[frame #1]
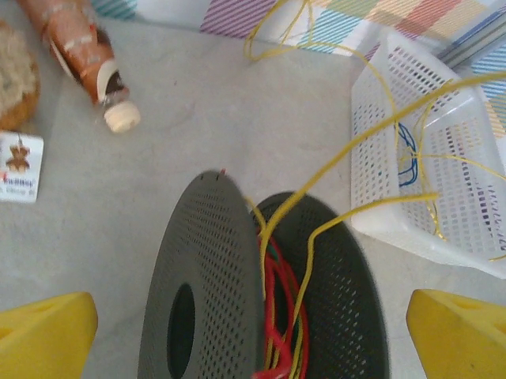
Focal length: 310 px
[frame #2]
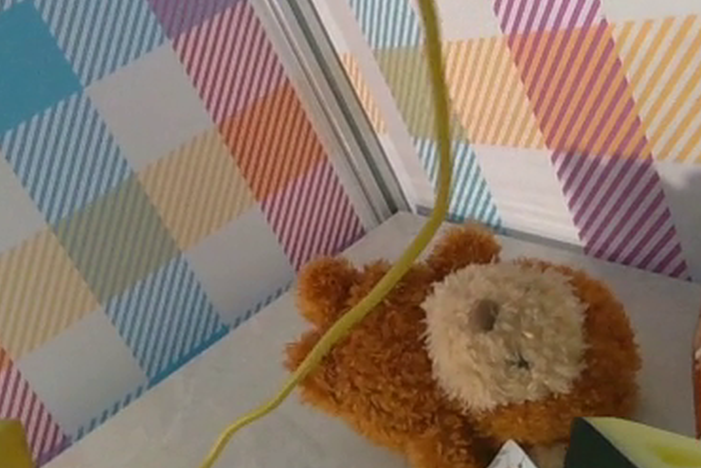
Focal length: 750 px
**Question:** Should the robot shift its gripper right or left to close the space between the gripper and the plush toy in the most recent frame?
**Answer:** right

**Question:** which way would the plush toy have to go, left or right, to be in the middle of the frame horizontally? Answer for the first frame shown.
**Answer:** right

